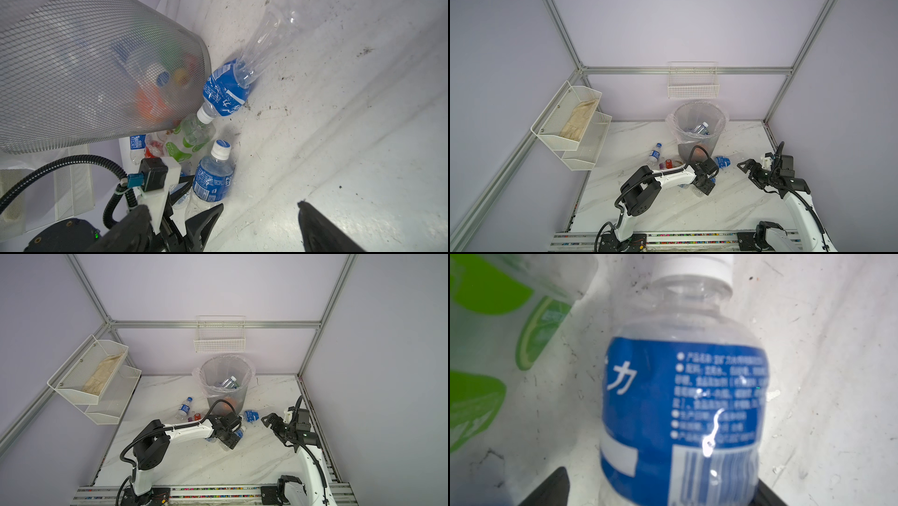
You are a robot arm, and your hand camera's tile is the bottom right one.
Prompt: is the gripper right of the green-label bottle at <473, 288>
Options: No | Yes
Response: Yes

